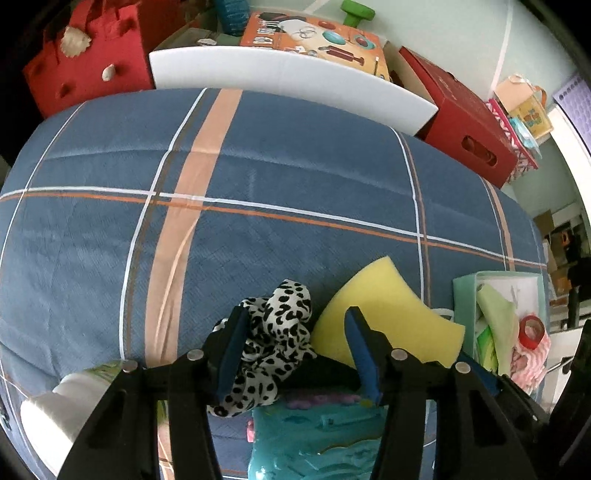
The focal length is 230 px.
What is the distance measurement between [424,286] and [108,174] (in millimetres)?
300

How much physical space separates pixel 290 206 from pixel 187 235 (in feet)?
0.258

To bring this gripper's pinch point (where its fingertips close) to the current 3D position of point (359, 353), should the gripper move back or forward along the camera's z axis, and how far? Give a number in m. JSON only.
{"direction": "back", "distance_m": 0.040}

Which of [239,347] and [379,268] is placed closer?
[239,347]

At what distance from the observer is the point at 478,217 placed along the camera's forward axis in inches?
9.22

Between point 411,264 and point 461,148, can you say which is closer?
point 411,264

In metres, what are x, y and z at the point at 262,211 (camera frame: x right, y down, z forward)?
(-0.023, -0.031, 0.163)

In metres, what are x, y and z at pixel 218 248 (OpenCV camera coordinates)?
(-0.052, -0.004, 0.149)

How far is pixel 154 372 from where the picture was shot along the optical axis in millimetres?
70

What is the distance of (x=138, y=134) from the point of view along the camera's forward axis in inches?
6.15

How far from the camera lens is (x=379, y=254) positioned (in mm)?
177

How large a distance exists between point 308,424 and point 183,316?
10.3 centimetres

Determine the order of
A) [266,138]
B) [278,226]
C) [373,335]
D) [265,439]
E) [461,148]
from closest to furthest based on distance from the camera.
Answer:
[265,439], [373,335], [278,226], [266,138], [461,148]

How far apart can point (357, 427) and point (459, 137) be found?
47.8 cm

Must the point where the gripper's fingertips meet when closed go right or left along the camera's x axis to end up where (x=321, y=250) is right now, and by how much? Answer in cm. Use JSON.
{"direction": "right", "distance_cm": 2.0}

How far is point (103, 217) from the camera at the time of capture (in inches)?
5.15

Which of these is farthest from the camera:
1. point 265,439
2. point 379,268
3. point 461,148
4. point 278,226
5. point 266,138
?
point 461,148

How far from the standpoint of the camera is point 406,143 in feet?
0.763

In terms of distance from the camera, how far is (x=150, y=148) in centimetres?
15.5

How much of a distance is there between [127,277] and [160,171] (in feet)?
0.286

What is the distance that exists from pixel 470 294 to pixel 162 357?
0.833 feet

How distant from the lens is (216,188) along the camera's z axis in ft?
0.525

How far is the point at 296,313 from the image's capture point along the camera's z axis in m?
0.108

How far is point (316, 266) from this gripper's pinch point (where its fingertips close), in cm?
4.4

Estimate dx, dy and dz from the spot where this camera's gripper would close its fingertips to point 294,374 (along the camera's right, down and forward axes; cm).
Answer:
(0.1, 4.6, 0.8)

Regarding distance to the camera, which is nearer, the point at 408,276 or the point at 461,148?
the point at 408,276

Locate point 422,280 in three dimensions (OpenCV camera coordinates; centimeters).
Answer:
(11.6, 2.3, 18.1)
